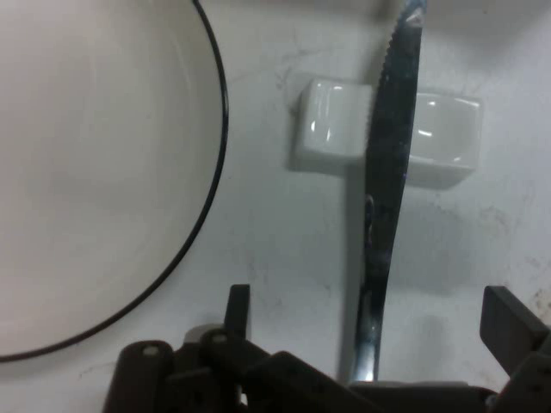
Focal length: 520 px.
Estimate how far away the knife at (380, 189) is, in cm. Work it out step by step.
True size ~ 1.5 cm
Edge pixels: (365, 187), (402, 192)
Size in pixels = sqrt((402 - 365)**2 + (192 - 187)**2) = 37 px
Depth = focal length * true size / size in pixels = 520 * 1.5 / 37 = 21.1 cm
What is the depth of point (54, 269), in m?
0.211
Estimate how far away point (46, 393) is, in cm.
21.1
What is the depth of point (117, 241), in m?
0.213
